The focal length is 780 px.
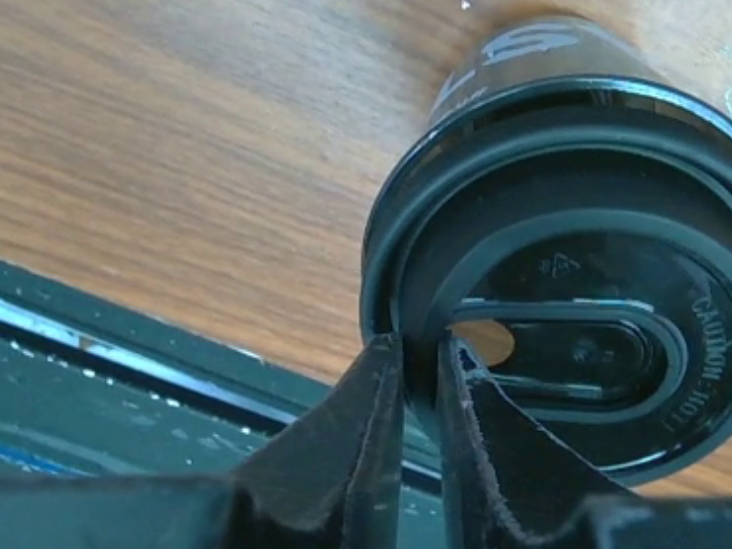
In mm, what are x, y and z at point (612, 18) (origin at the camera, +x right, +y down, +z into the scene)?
(72, -74, 218)

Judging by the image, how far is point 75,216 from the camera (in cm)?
27.9

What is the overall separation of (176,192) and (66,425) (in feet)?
0.420

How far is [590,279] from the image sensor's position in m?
0.136

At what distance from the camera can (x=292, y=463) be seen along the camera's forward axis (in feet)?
0.286

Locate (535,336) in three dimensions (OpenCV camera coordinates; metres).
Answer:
(0.032, 0.012, 0.146)

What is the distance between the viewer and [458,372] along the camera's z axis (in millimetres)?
126

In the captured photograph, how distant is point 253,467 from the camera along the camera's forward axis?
0.286 feet

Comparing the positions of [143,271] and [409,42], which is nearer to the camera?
[409,42]

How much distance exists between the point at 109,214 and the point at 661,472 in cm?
20.2

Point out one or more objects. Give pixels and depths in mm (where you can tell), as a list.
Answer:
- black paper coffee cup (515, 70)
- black plastic sip lid (630, 263): 133 mm

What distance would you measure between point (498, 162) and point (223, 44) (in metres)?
0.130

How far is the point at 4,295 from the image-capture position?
1.005 feet

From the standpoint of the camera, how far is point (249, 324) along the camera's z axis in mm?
297

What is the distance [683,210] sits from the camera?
0.128m

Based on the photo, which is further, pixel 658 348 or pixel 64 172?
pixel 64 172

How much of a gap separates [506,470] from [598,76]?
3.21 inches
